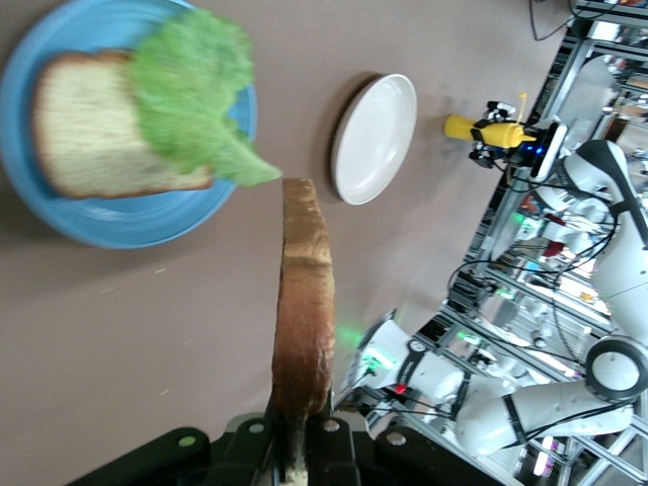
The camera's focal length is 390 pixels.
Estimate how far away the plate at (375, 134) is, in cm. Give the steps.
Real size: about 19.9 cm
Edges: (345, 200), (401, 75)
Size in pixels = sqrt((401 - 345)^2 + (200 - 75)^2) = 137 px
Depth = focal length * real size / size in pixels = 390 * 19.9 / 137 = 56.6 cm
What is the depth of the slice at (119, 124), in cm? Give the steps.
Real size: about 10.9 cm
Edges: (111, 51), (127, 197)
Size in pixels = sqrt((127 - 111)^2 + (197 - 51)^2) = 147 px
Depth = focal length * real size / size in pixels = 390 * 10.9 / 147 = 28.9 cm
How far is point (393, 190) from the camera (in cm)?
79.4
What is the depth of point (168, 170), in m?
0.340
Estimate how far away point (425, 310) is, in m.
1.560
